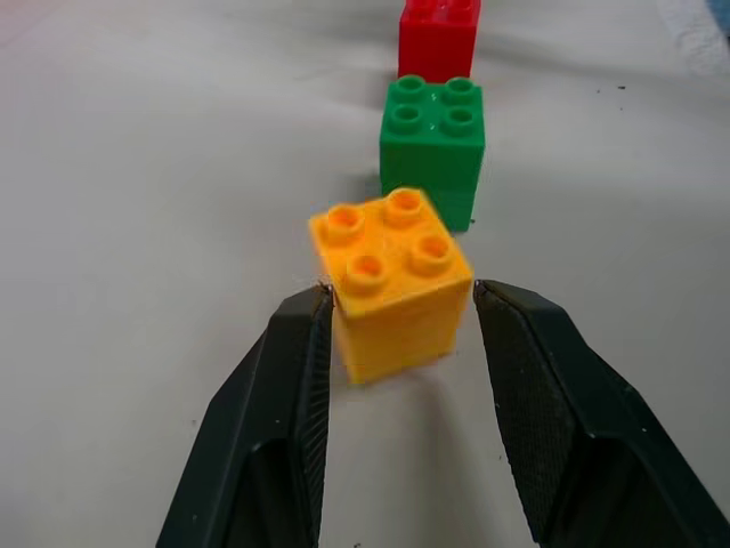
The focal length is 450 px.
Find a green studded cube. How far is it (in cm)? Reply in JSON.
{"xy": [431, 131], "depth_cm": 13.4}
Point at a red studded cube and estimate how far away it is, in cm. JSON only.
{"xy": [437, 40], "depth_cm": 17.7}
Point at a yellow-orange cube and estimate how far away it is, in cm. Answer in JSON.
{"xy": [399, 273], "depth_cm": 9.9}
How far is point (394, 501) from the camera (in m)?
0.10
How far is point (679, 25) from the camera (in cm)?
23.5
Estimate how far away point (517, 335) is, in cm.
8.0
